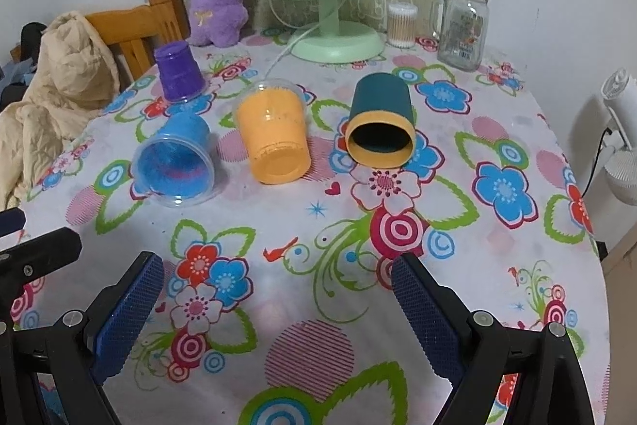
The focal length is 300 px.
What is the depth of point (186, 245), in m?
0.25
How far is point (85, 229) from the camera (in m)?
0.27
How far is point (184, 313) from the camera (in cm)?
20.1
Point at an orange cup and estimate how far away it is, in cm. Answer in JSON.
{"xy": [269, 115], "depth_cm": 26.1}
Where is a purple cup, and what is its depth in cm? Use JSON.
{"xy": [181, 76], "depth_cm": 39.3}
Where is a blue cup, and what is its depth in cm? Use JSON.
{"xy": [172, 163], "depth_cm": 30.8}
